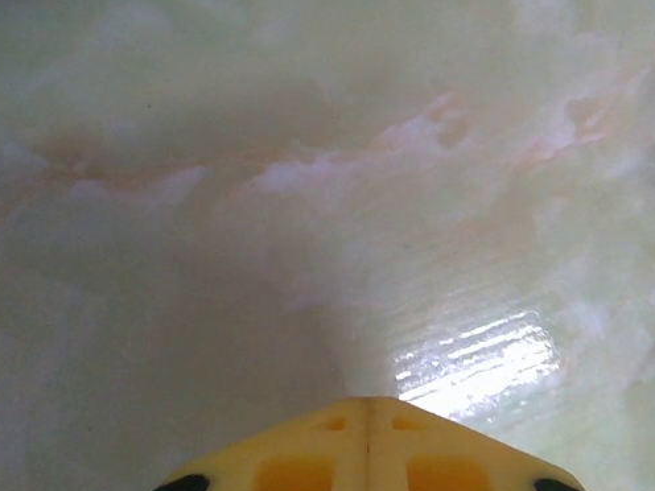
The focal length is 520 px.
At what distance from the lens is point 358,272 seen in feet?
0.317

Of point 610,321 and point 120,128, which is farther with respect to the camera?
point 610,321

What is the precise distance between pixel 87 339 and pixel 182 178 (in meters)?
0.031

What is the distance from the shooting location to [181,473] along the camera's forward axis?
0.067 metres

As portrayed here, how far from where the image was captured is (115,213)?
8.8 cm

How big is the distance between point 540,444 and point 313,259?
6.3 centimetres

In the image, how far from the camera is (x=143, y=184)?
0.089 metres

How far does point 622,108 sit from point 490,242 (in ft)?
0.132

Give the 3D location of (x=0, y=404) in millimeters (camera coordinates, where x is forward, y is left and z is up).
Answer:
(89, 53, -26)

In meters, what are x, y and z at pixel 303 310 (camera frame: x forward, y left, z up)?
(0.096, 0.004, -0.012)

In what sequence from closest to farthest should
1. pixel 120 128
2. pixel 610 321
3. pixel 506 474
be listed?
pixel 506 474
pixel 120 128
pixel 610 321

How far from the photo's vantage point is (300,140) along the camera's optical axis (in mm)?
92

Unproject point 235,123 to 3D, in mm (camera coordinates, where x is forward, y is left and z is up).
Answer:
(90, 16, 21)

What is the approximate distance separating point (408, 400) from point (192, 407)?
0.040 metres

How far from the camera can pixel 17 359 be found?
0.088 meters

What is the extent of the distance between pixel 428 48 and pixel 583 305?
2.43 inches

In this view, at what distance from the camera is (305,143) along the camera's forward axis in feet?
0.303

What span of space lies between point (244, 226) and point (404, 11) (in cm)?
4.9

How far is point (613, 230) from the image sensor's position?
0.346 feet

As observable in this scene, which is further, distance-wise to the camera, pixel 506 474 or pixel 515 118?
pixel 515 118

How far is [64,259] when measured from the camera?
88mm

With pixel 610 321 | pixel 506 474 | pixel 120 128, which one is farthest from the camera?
pixel 610 321
